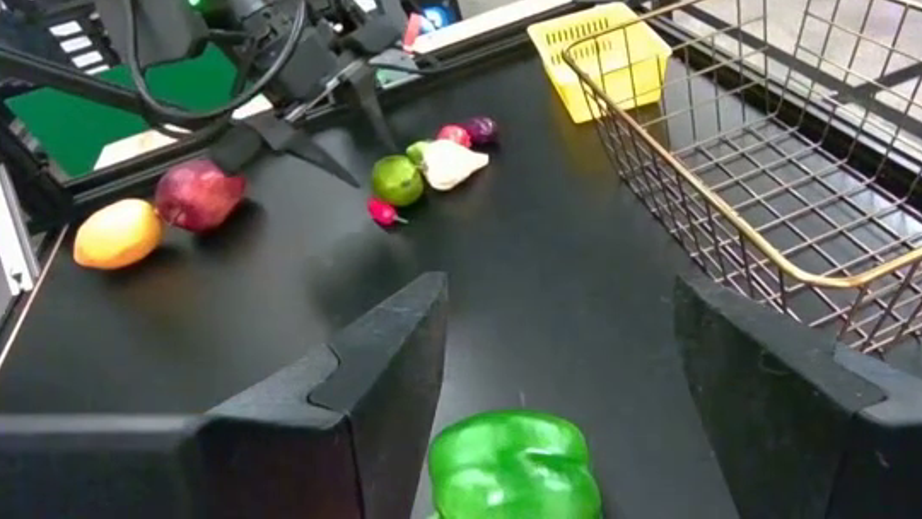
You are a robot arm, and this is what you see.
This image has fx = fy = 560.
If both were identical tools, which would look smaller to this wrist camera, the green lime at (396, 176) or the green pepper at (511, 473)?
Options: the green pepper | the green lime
the green lime
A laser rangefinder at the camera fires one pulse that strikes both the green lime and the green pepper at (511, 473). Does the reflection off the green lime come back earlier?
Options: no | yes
no
